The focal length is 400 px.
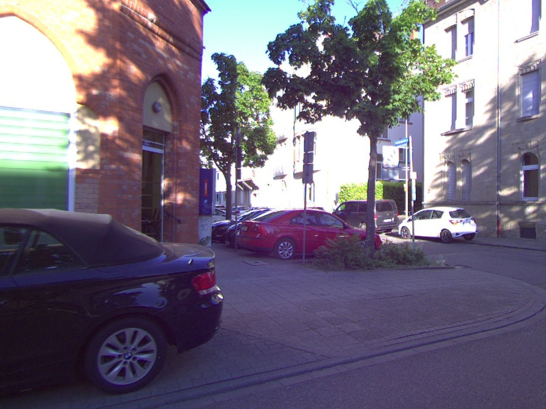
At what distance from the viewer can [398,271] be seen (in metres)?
8.59

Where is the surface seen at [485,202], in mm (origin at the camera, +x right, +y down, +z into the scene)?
(10357, -96, 18365)

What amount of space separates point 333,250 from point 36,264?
6.63m

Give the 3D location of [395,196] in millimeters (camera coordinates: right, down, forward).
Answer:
(9839, -641, 30991)

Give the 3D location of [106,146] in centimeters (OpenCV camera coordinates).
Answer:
(-268, -91, 679)

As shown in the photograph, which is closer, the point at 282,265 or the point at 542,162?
the point at 282,265

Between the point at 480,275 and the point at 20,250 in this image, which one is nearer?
the point at 20,250

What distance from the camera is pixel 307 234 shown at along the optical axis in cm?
1138

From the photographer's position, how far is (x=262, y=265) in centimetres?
913

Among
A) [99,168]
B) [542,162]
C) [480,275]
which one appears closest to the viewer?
[99,168]

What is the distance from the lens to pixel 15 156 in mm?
27231

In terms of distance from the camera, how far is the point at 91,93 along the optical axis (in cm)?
667

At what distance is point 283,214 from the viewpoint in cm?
1131

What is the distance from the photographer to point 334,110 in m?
10.1

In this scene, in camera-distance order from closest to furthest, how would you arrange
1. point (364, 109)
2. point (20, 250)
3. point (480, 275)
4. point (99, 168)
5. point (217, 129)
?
point (20, 250) < point (99, 168) < point (480, 275) < point (364, 109) < point (217, 129)

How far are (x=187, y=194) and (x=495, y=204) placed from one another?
15452 mm

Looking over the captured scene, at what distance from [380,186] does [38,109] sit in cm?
2675

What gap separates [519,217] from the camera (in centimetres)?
1699

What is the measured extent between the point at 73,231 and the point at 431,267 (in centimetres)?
827

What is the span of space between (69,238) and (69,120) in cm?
395

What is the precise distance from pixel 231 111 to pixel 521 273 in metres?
16.0

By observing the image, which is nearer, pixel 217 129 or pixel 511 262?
pixel 511 262

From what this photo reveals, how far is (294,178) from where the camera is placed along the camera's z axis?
37.1 m
